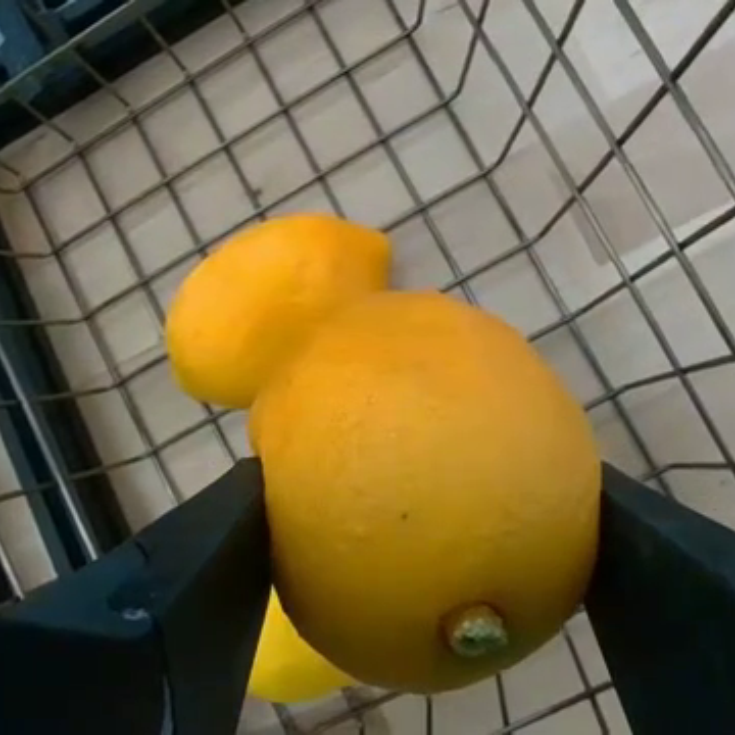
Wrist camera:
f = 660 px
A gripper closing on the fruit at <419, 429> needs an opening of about five centimetres.
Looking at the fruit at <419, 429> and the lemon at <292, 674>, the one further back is the lemon.
